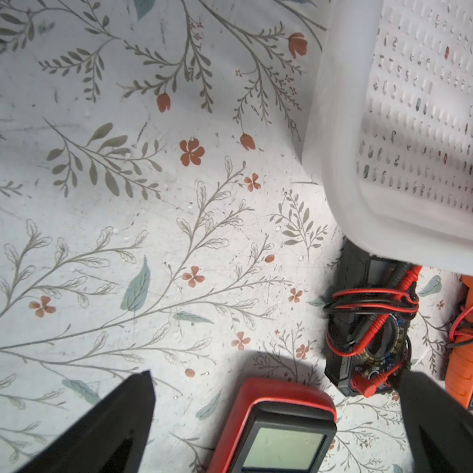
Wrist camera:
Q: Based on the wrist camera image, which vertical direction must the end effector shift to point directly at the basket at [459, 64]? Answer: up
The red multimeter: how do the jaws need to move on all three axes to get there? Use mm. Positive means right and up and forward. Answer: 5, -120, 53
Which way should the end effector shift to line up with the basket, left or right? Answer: right
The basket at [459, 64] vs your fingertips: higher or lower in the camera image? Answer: higher
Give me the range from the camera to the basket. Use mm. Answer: 236
